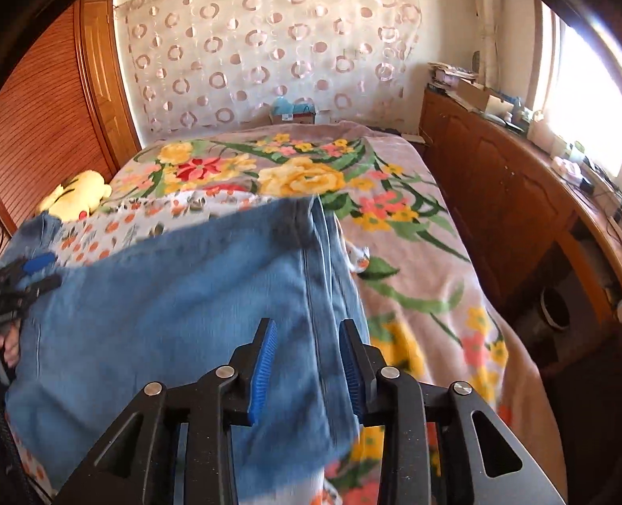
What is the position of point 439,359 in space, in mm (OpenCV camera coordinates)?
(254, 206, 402)

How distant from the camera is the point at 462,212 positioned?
124.0cm

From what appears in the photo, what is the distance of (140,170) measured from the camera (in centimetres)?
89.8

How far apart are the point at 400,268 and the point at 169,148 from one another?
1.184 m

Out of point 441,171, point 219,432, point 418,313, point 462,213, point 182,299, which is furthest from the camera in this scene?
point 441,171

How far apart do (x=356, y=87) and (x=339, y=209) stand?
1.356m

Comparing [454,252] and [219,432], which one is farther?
[454,252]

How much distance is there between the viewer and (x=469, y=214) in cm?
116.7

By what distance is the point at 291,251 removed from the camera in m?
0.200

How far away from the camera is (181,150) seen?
1.016 m

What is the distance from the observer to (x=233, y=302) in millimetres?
171

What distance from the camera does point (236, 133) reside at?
1.144 meters

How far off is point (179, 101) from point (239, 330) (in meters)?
2.118

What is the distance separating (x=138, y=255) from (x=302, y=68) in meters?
1.810

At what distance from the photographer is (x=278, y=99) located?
1597mm

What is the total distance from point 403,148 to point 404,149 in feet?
0.054

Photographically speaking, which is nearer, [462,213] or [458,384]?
[458,384]

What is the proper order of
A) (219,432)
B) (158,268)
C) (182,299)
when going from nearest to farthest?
(219,432), (182,299), (158,268)

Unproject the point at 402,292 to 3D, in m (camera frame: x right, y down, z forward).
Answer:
(0.203, 0.087, 0.514)

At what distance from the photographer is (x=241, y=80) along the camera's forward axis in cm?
145.3

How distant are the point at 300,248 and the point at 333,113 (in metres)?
1.802

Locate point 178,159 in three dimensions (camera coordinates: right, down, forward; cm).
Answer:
(-61.2, -44.1, 97.0)

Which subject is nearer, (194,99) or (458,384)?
(458,384)
